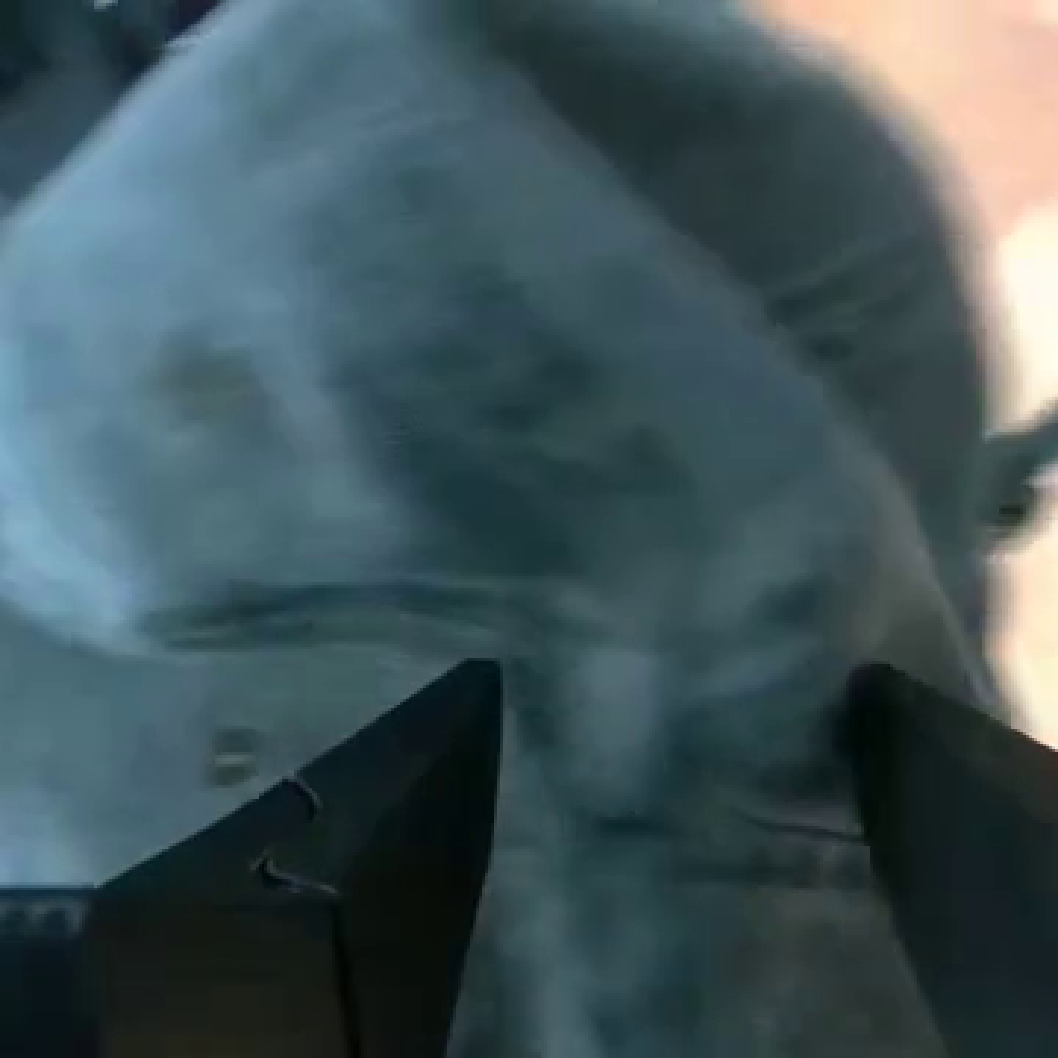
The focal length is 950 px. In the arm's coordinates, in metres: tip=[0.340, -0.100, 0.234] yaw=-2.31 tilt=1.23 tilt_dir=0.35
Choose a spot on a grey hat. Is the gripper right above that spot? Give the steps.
Grey hat: pixel (501, 504)
Where the gripper would land: (684, 704)
Offset right in the picture: about -0.005 m
Offset up in the picture: about 0.023 m
Picture right, in the arm's axes = (cos(yaw), sin(yaw)) = (cos(-2.31), sin(-2.31)) = (-0.674, -0.739)
Picture up, in the arm's axes = (-sin(yaw), cos(yaw)) = (0.739, -0.674)
Move = offset right * picture right + offset up * picture up = -0.005 * (-0.674, -0.739) + 0.023 * (0.739, -0.674) = (0.020, -0.012) m
Goal = tip + move = (0.340, -0.100) + (0.020, -0.012) = (0.360, -0.112) m
Length of the move = sqrt(0.020^2 + (-0.012)^2) = 0.023 m
Lined up (within 0.02 m)? 0.023 >= 0.02, so no
